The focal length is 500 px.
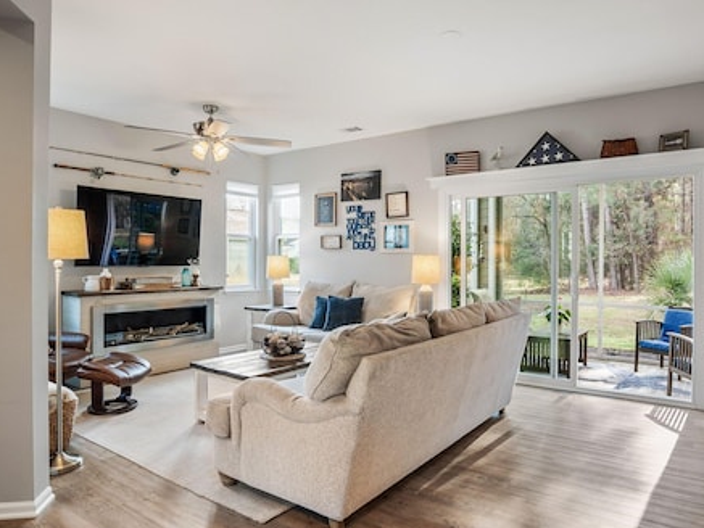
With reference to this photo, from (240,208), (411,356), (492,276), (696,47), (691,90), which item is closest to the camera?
(411,356)

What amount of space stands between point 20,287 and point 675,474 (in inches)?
148

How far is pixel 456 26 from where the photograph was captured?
10.6ft

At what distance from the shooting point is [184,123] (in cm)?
583

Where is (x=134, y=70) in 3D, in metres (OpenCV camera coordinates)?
(-1.76, -1.58, 4.17)

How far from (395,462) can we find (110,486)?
1.61 metres

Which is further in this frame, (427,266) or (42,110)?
(427,266)

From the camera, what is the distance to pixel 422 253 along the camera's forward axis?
5764 millimetres

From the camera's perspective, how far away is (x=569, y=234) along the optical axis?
15.6 ft

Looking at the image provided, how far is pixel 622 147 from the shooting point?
171 inches

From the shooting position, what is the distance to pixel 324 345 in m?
2.32

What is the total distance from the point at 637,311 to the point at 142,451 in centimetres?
592

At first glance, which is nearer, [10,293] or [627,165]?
[10,293]

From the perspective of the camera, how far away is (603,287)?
6716mm

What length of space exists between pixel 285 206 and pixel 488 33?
4540 millimetres

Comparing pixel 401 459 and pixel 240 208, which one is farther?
pixel 240 208

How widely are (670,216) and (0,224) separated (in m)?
7.20

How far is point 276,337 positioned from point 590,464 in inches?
94.5

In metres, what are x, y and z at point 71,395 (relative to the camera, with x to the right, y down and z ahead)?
(-1.81, 0.85, 3.35)

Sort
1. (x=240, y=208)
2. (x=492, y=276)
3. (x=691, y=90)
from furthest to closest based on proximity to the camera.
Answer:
(x=240, y=208), (x=492, y=276), (x=691, y=90)

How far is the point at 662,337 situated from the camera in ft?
17.9

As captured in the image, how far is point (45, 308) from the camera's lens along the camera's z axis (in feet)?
8.95

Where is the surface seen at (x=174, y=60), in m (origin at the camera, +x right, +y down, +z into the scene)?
(-1.36, -1.58, 3.94)
